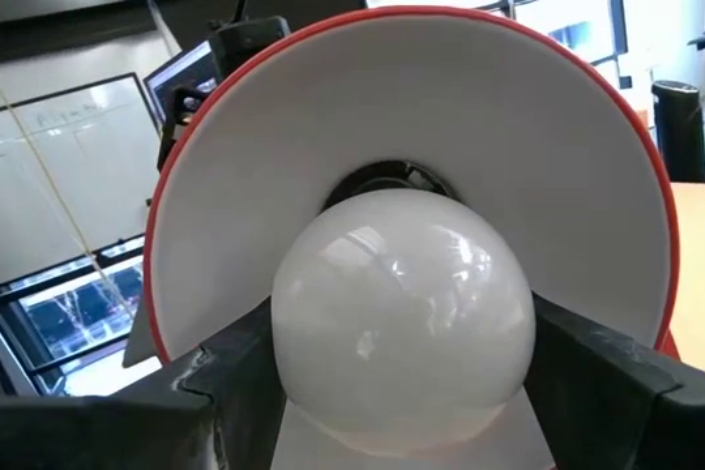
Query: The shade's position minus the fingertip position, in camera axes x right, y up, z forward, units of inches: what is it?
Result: [-0.8, 1.9, -0.2]
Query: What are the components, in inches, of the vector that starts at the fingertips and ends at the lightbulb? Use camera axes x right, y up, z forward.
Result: [-0.2, 0.2, -1.3]
